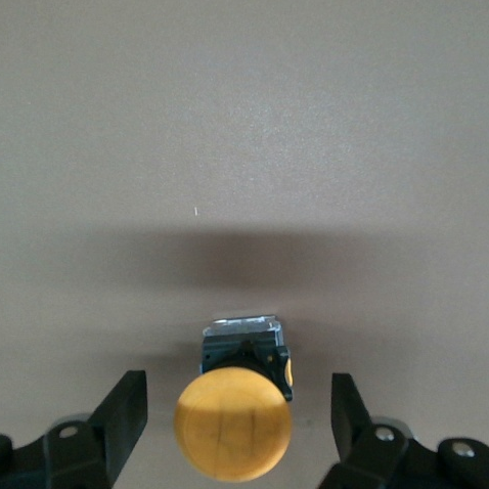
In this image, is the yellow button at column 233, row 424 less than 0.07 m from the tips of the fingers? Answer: Yes
